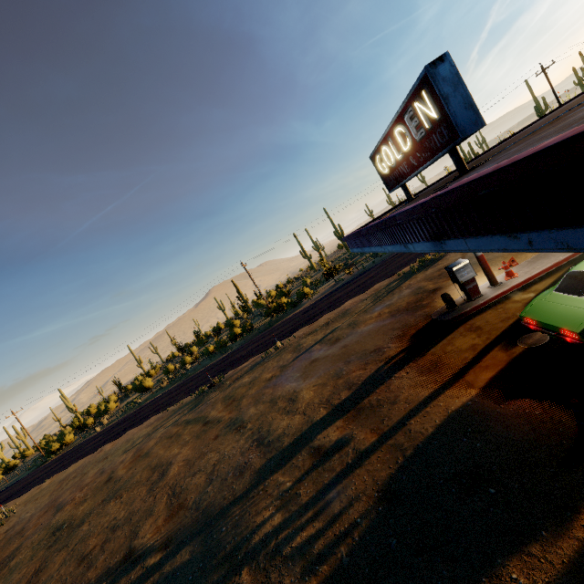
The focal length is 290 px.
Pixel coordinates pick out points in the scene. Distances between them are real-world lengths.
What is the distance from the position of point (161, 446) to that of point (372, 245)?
1701 centimetres

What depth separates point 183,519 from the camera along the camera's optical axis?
30.8 feet

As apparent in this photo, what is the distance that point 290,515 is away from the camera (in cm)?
693

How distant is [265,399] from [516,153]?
44.8 ft

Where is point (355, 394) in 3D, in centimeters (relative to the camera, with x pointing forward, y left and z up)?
(1015, -220, -357)

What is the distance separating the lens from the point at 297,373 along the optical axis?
50.0ft

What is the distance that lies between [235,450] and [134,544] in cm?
412

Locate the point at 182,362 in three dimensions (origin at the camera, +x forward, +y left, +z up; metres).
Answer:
(45.12, 16.85, -10.93)

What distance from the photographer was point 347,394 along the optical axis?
10.5 meters

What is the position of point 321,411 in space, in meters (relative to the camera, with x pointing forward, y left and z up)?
(10.43, -1.06, -4.25)

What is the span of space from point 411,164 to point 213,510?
11710 mm

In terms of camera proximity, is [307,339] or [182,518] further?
[307,339]

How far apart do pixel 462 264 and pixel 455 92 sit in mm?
6852

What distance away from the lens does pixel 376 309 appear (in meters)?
17.1

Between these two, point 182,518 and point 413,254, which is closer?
point 182,518

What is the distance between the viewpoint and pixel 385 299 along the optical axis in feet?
58.6

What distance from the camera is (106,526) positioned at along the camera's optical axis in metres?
12.1

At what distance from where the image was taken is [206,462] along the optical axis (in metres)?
12.0

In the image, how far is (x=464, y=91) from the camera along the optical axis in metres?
5.53

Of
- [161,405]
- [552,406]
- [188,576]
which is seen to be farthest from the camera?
[161,405]

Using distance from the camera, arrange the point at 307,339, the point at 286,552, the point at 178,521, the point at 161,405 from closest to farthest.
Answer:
the point at 286,552
the point at 178,521
the point at 307,339
the point at 161,405

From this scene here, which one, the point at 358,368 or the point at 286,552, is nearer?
the point at 286,552

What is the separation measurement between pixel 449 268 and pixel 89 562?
1683 cm
